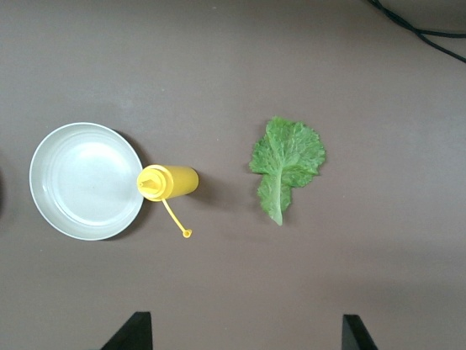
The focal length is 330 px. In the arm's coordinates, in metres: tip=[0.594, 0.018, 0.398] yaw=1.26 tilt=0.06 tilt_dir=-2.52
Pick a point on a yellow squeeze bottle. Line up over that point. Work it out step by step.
Yellow squeeze bottle: pixel (160, 182)
Spot straight below the gripper: (273, 220)
Offset right in the image ≈ -0.138 m
Offset up in the image ≈ 0.067 m
Image right, in the arm's axes = (cos(yaw), sin(yaw)) = (cos(1.26), sin(1.26)) = (0.306, 0.952)
Image up, in the arm's axes = (-sin(yaw), cos(yaw)) = (-0.952, 0.306)
Move = offset right × image right + offset up × image up = -0.138 × (0.306, 0.952) + 0.067 × (-0.952, 0.306) = (-0.106, -0.111) m
New position = tip + move = (0.594, 0.018) + (-0.106, -0.111) = (0.488, -0.093) m
Distance to move = √((-0.106)² + (-0.111)²) = 0.153 m
Lined up before moving (within 0.02 m)? 0.153 ≥ 0.02, so no
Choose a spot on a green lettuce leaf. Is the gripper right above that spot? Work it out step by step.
Green lettuce leaf: pixel (288, 155)
Spot straight below the gripper: (273, 220)
Offset right in the image ≈ 0.028 m
Offset up in the image ≈ 0.107 m
Image right, in the arm's axes = (cos(yaw), sin(yaw)) = (cos(1.26), sin(1.26)) = (0.306, 0.952)
Image up, in the arm's axes = (-sin(yaw), cos(yaw)) = (-0.952, 0.306)
Move = offset right × image right + offset up × image up = 0.028 × (0.306, 0.952) + 0.107 × (-0.952, 0.306) = (-0.093, 0.059) m
New position = tip + move = (0.594, 0.018) + (-0.093, 0.059) = (0.501, 0.077) m
Distance to move = √((-0.093)² + 0.059²) = 0.110 m
Lined up (within 0.02 m)? 0.110 ≥ 0.02, so no
